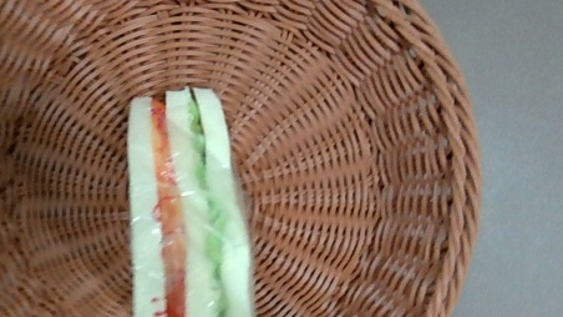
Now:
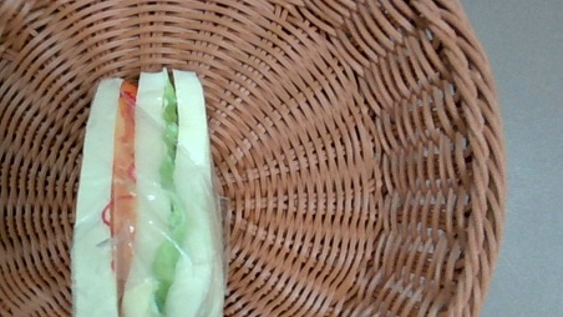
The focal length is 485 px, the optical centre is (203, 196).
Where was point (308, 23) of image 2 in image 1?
[310, 43]
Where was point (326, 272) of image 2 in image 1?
[333, 256]
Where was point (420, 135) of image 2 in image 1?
[409, 137]
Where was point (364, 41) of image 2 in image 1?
[358, 58]
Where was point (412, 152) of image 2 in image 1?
[403, 151]
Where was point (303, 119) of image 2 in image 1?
[309, 125]
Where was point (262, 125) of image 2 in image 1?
[274, 132]
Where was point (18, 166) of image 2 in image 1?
[66, 174]
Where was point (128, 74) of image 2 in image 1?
[159, 92]
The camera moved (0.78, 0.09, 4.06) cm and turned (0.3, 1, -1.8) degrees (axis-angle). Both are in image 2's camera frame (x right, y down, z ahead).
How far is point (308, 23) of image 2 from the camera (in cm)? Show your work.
Same point in image 1: (310, 43)
Lens distortion: small
Corrected for the turn = (310, 43) rotated by (-0.3, -1, 1.8) degrees = (306, 50)
Disparity in y = 50 − 23 = 27 px
Pixels from centre = 50 − 196 = -146 px
Depth = (focal length × move down − pixels from centre × move ahead) ÷ disparity = (485 × 0.09 − (-146) × 4.06) ÷ 27 = (43.65 − (-592.76)) ÷ 27 = 636.41 ÷ 27 = 23.6 cm
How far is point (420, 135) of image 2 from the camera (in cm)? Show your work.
Same point in image 1: (409, 137)
Lens distortion: small
Corrected for the turn = (409, 137) rotated by (-0.3, -1, 1.8) degrees = (401, 146)
Disparity in x = 401 − 420 = -19 px
Pixels from centre = 401 − 203 = 198 px
Depth = (focal length × move right − pixels from centre × move ahead) ÷ disparity = (485 × 0.78 − 198 × 4.06) ÷ (-19) = (378.3 − 803.88) ÷ (-19) = -425.58 ÷ (-19) = 22.4 cm
